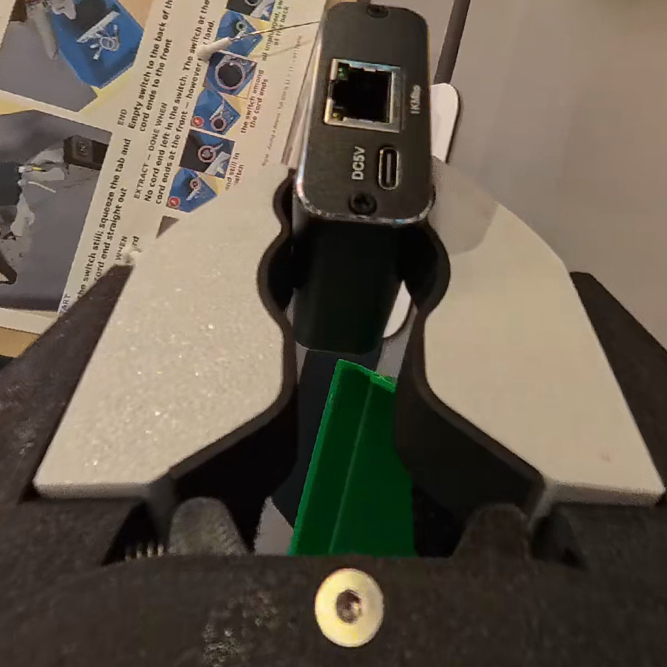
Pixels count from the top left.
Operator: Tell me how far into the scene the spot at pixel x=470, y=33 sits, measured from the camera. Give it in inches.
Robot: It's 17.5 inches away.
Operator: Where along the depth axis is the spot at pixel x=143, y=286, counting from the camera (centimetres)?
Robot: Roughly 9.1 centimetres from the viewpoint.
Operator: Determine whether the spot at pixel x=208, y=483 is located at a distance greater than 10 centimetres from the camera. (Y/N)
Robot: N.
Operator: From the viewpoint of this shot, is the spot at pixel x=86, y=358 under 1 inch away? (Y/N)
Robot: N.
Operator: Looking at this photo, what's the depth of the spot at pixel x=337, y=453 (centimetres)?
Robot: Approximately 37.9 centimetres.
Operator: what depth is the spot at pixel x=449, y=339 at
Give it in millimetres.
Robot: Roughly 83 millimetres.
